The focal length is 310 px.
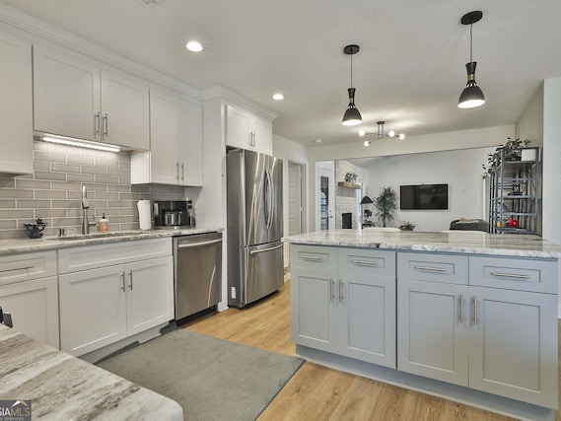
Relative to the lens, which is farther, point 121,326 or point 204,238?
point 204,238

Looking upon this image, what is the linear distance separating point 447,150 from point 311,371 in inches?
183

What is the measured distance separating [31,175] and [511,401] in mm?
3591

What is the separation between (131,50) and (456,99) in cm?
356

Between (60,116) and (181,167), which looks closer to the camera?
(60,116)

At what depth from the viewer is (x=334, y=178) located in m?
7.70

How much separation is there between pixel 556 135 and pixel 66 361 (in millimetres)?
4283

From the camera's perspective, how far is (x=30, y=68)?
2.14 metres

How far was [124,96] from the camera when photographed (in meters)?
2.74

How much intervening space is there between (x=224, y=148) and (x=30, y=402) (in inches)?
126

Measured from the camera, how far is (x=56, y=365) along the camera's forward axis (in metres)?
0.50

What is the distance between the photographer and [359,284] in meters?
2.07

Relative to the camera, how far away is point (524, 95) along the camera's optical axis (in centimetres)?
358

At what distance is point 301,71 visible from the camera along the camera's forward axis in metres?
2.97

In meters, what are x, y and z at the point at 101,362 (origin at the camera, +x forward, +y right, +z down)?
(2.31, -1.34, 1.14)

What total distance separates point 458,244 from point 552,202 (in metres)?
2.19

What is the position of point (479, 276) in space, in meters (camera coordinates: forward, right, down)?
(1.72, 1.13, 0.37)

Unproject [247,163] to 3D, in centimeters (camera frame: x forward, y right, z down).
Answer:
(343, -36, -53)

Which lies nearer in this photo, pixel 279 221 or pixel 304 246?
pixel 304 246

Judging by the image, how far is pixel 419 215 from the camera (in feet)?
28.9

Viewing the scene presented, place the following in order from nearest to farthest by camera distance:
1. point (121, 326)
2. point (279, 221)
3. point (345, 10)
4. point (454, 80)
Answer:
1. point (345, 10)
2. point (121, 326)
3. point (454, 80)
4. point (279, 221)

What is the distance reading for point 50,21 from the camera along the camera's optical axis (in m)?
2.17

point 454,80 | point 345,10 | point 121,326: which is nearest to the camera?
point 345,10
